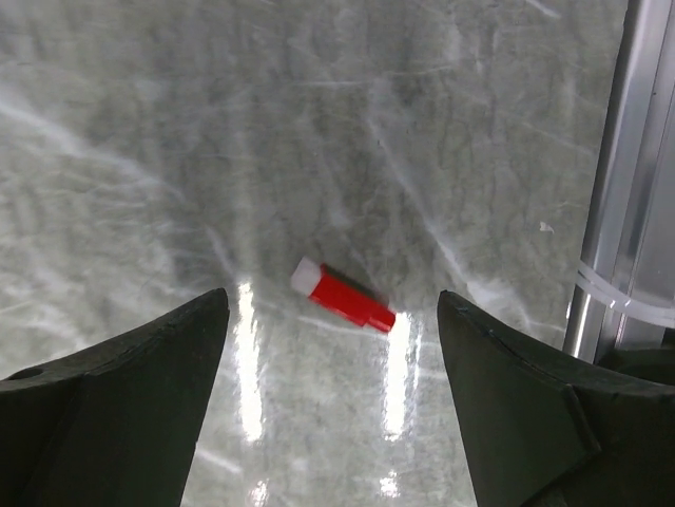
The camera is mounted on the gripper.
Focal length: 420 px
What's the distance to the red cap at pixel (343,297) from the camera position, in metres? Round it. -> 0.15 metres
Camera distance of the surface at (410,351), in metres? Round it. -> 0.17 metres
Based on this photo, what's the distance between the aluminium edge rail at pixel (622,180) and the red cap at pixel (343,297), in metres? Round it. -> 0.11 metres
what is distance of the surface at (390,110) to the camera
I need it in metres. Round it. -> 0.14 metres
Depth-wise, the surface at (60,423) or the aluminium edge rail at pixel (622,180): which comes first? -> The surface at (60,423)
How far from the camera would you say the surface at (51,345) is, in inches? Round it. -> 6 inches
